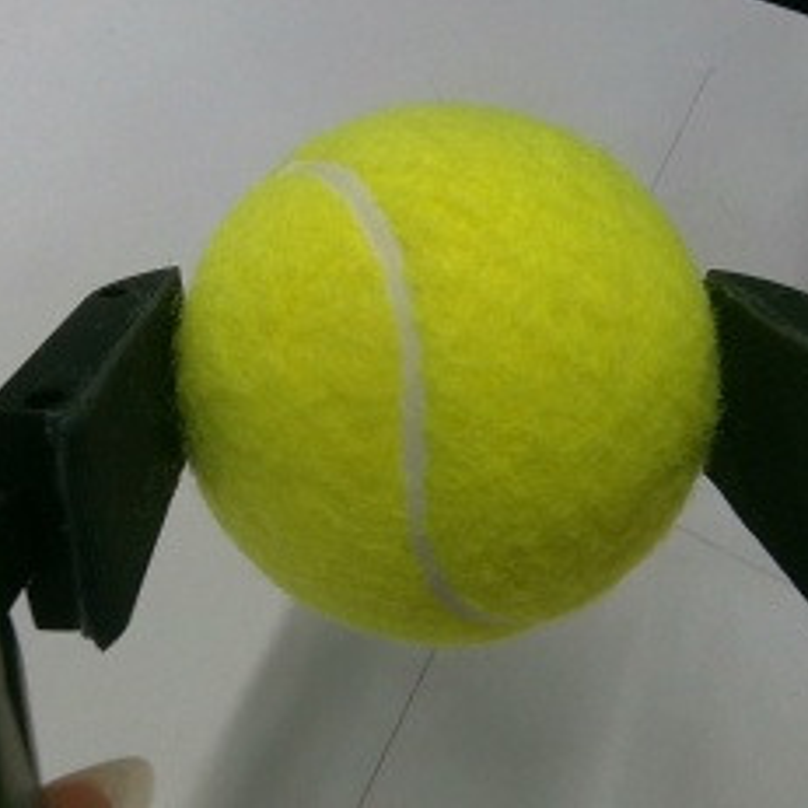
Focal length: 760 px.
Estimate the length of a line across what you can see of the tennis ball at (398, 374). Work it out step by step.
Real size ≈ 6.4 cm
Opposite edges: (180, 374), (715, 374)
Size in pixels = 715 - 180 = 535 px
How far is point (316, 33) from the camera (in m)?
0.273
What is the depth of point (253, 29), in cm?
27.0
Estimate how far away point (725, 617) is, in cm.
17.3
